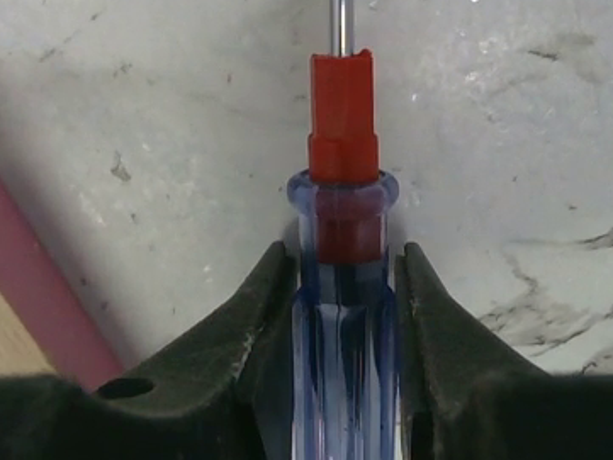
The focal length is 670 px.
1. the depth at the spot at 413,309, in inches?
4.0
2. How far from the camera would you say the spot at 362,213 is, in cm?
12.7
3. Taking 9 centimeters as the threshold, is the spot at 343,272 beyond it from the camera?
yes
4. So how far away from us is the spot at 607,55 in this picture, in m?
0.132
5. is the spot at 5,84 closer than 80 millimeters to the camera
no
